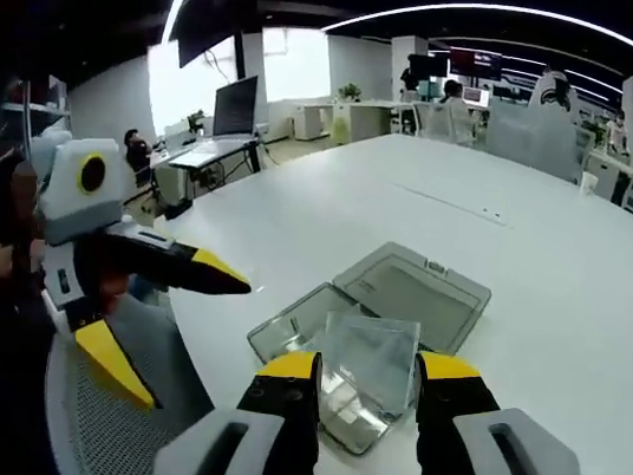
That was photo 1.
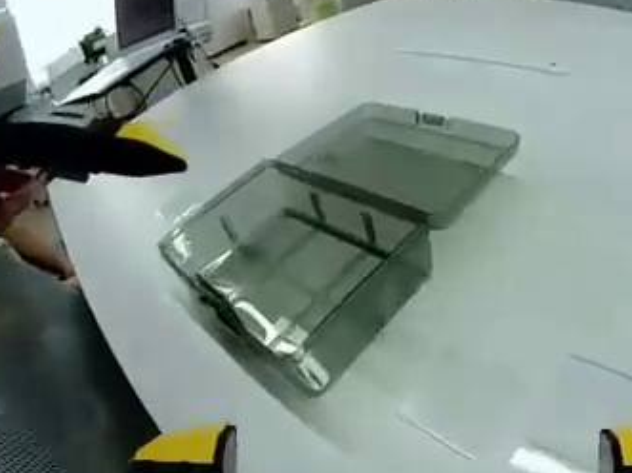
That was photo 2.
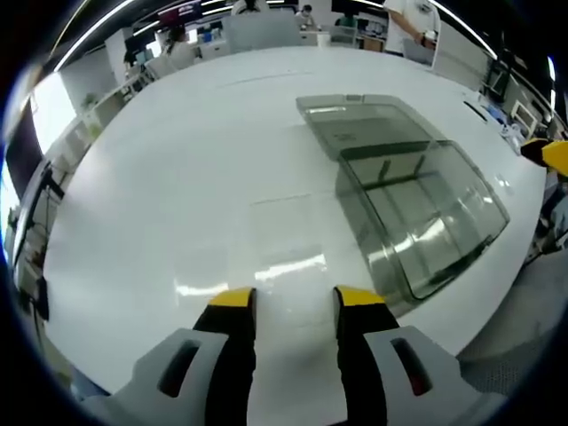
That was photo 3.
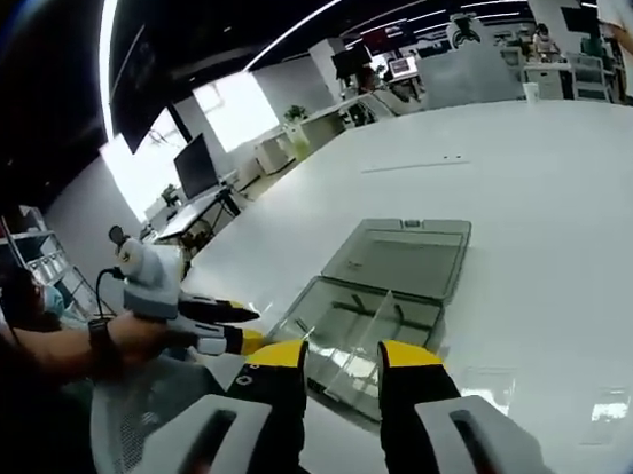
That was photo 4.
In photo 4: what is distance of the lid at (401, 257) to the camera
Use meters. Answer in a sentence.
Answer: The picture puts the lid at (401, 257) at a depth of 0.30 m.
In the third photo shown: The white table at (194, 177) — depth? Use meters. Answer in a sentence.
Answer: The camera sees the white table at (194, 177) at a depth of 0.19 m.
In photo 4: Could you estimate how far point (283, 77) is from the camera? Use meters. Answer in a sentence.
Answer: From the lens, point (283, 77) is about 4.84 m away.
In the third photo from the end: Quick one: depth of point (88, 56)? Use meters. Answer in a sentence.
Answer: The camera depth at point (88, 56) is 2.17 m.
